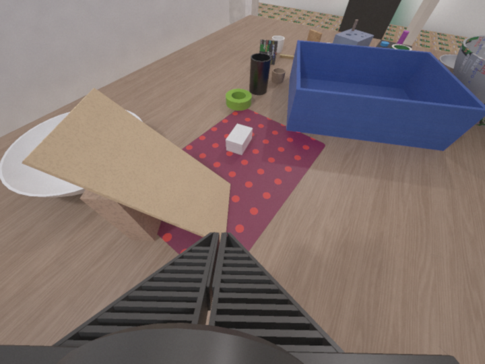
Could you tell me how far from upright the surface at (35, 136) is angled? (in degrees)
approx. 29 deg
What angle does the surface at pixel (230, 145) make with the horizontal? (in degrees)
approx. 89 deg
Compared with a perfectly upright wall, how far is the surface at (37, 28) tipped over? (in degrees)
approx. 0 deg
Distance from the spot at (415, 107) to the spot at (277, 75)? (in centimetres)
approx. 30 centimeters
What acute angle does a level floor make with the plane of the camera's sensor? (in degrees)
approx. 37 deg
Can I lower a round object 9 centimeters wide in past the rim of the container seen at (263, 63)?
no
